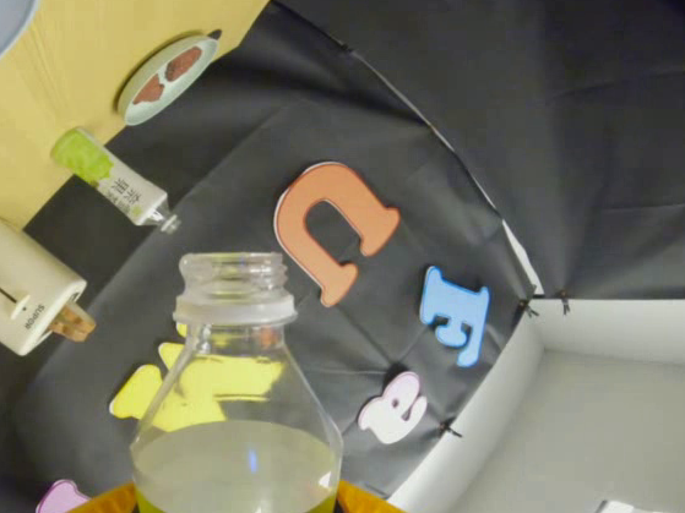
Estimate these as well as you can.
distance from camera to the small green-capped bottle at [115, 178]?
44.1 centimetres
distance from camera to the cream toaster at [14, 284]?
33.7 centimetres
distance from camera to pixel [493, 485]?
122.9 centimetres
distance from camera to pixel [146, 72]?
44.6 centimetres
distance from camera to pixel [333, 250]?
92.4 centimetres
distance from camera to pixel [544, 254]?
116.7 centimetres
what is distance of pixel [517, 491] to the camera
114.4 centimetres
